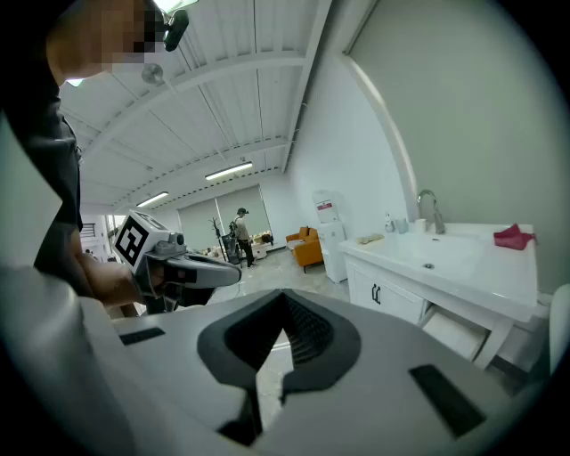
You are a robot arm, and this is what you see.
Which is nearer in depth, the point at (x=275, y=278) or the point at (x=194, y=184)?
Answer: the point at (x=275, y=278)
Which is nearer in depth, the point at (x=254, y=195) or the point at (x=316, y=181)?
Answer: the point at (x=316, y=181)
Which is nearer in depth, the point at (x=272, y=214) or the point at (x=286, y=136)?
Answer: the point at (x=286, y=136)
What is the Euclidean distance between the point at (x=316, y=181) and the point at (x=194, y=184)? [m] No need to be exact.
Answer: roughly 3.5 m
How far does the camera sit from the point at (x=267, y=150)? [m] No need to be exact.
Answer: roughly 3.1 m
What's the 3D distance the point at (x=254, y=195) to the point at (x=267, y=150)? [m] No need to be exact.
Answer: roughly 1.4 m
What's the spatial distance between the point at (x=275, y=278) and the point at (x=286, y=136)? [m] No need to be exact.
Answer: roughly 3.0 m
